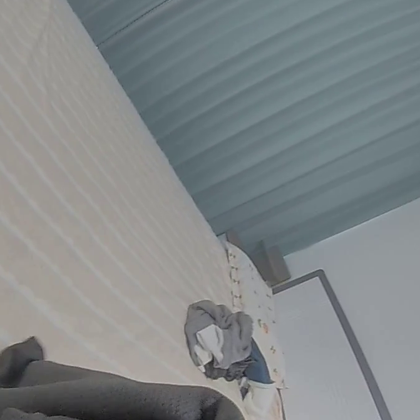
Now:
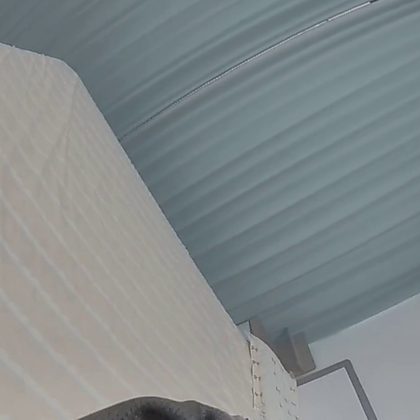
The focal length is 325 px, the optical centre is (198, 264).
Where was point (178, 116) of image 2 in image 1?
[156, 24]
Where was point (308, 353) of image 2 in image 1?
[283, 264]
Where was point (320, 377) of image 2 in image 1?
[295, 286]
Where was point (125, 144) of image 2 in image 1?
[100, 52]
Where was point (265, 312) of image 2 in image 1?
[241, 223]
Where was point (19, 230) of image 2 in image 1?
[10, 110]
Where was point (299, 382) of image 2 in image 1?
[275, 290]
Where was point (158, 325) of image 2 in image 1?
[144, 217]
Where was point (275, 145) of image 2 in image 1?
[254, 55]
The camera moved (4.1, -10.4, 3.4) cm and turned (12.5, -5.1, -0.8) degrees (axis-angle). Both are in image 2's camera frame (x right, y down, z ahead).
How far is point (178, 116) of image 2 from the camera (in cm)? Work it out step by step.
Match in image 1: (156, 24)
Lens distortion: too large to triangulate
Estimated depth: about 158.3 cm
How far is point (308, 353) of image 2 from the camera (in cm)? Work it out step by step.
Match in image 1: (283, 264)
Lens distortion: too large to triangulate
Estimated depth: about 196.7 cm
